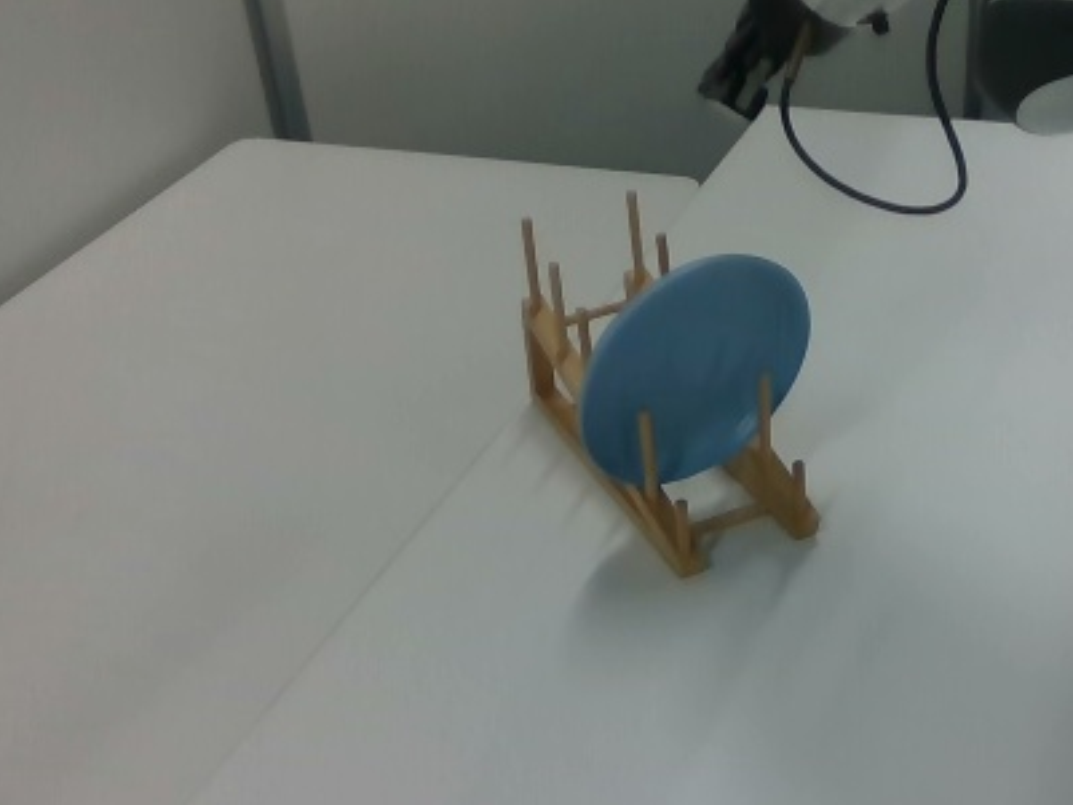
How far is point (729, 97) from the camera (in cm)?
105.2
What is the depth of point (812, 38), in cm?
101.0
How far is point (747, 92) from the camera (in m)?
1.053
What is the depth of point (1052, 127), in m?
0.919
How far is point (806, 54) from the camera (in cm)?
103.1
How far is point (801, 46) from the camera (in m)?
1.021
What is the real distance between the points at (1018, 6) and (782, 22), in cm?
17.1
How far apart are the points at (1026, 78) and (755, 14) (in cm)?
20.6
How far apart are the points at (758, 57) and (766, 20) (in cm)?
3.0
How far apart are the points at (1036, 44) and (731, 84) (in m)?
0.236
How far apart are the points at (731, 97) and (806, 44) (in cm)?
6.2
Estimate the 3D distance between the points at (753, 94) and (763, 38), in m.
0.036
